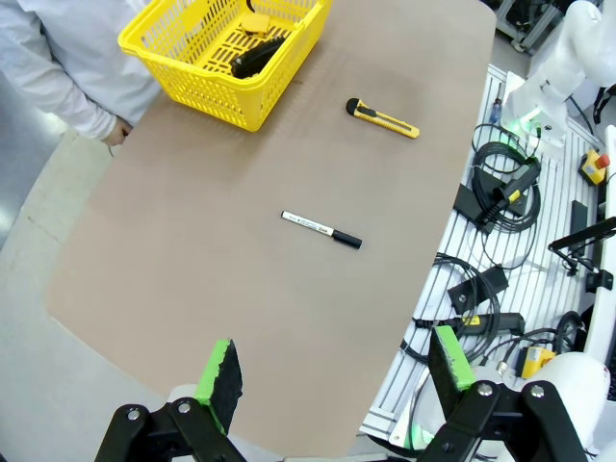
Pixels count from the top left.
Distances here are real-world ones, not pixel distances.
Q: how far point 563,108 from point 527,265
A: 0.450 m
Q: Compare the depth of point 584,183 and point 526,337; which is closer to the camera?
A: point 526,337
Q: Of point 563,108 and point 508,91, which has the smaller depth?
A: point 563,108
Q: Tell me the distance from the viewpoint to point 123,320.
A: 0.506 m
